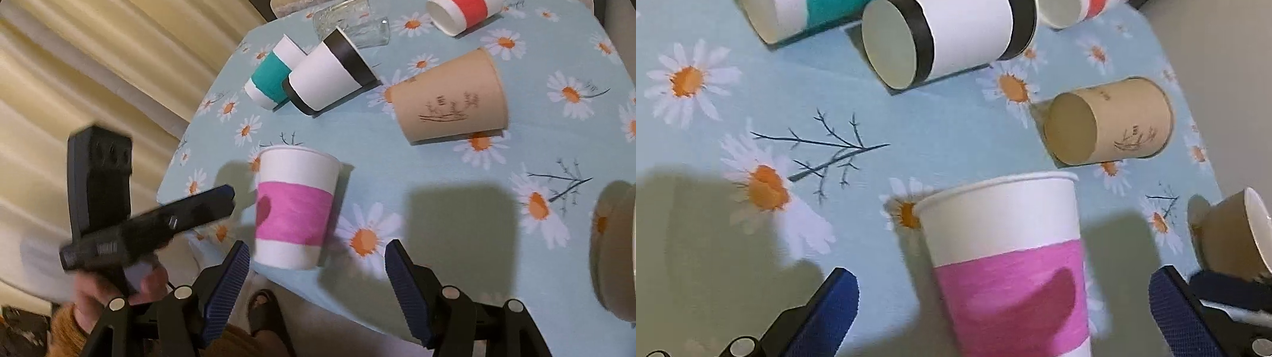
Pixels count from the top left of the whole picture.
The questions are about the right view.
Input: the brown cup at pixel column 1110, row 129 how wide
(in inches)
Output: 2.1 in
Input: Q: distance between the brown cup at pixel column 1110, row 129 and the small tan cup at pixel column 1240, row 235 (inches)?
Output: 7.5 in
